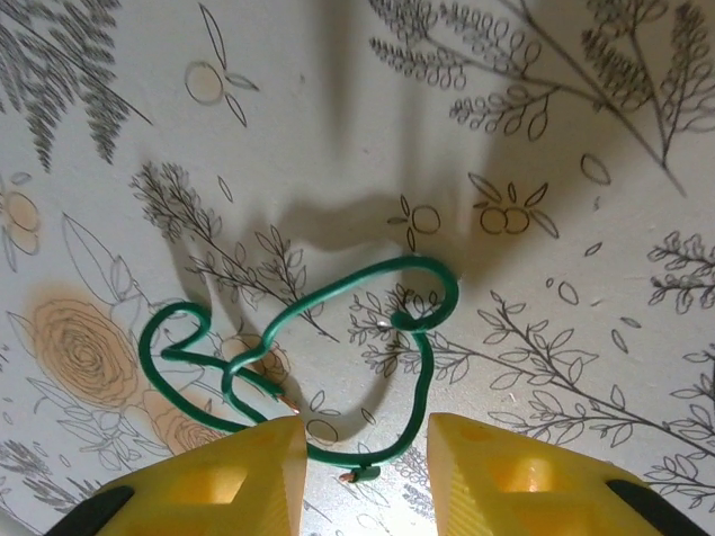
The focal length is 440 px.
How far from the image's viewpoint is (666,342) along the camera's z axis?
0.082 meters

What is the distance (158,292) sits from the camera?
112mm

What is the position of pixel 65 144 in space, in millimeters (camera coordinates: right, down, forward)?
(-68, -29, 103)

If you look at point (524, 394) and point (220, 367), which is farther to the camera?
point (220, 367)

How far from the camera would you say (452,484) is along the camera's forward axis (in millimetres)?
72

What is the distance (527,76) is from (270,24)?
0.153ft

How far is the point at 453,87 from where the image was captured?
76mm

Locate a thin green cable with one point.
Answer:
[404,260]

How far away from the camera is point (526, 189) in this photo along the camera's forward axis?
7.9 centimetres

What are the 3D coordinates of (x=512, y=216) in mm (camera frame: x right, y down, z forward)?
(29, -10, 81)

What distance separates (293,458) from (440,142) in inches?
2.49

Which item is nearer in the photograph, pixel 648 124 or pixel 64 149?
pixel 648 124

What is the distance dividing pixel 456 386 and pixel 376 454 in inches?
1.20

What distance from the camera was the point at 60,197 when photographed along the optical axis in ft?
0.358

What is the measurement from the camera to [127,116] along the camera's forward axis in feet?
0.312

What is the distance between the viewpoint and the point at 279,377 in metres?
0.112

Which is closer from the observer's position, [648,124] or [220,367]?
[648,124]
